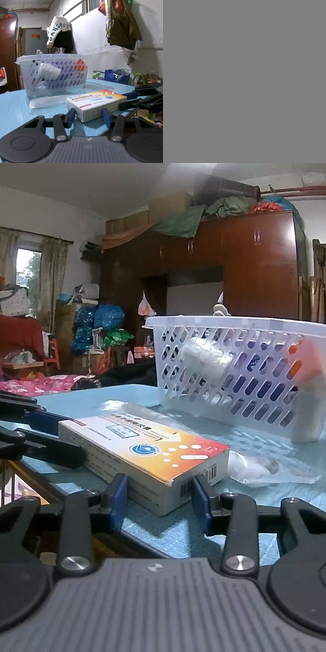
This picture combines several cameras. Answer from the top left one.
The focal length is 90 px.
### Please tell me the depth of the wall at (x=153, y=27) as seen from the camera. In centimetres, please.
52.7 centimetres

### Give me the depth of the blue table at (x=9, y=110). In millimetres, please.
173 millimetres

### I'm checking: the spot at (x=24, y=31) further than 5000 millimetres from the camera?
no

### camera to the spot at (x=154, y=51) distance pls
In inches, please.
22.9 inches

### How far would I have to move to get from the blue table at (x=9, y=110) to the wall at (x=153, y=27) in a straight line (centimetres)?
103.1 centimetres

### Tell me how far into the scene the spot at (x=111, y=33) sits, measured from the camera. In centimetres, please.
63.6 centimetres

